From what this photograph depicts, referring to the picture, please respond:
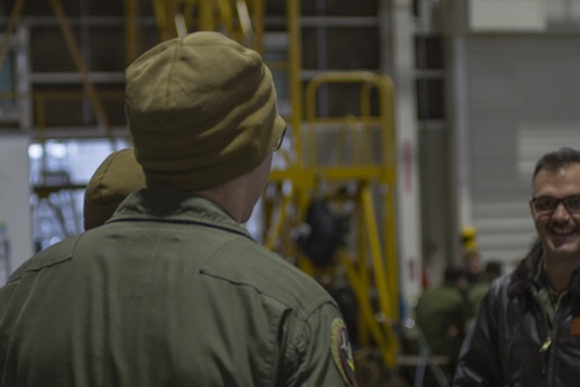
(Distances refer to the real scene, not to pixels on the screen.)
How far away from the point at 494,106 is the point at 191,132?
21.0 metres

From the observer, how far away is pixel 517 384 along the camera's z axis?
4667 mm

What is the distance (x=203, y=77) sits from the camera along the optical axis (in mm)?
2495

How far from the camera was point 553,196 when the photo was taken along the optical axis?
4.70 meters

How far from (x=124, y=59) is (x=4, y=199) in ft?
22.7

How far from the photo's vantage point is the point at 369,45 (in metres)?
23.1

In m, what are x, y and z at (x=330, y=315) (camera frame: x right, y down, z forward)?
(0.07, 0.20, 2.43)

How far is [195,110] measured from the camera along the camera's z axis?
2.49 meters

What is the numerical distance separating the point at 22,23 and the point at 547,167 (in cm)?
1740

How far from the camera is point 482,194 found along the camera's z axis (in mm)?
22947

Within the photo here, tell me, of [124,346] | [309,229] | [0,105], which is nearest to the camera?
[124,346]

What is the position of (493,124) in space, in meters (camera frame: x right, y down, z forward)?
(3.14, -1.06, 23.20)

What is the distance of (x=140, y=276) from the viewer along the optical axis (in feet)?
8.04

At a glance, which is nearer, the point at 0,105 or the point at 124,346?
the point at 124,346

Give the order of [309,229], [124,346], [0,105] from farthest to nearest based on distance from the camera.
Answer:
[0,105], [309,229], [124,346]

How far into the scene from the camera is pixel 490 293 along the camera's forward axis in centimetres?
493

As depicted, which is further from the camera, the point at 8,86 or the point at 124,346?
the point at 8,86

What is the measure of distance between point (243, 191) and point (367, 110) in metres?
17.2

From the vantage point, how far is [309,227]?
1760 centimetres

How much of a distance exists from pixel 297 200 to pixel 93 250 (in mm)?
15481

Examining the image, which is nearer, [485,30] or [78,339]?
[78,339]

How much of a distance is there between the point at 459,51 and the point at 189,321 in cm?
2093

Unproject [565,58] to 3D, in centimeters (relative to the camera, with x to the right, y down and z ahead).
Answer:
(434, -212, 2374)
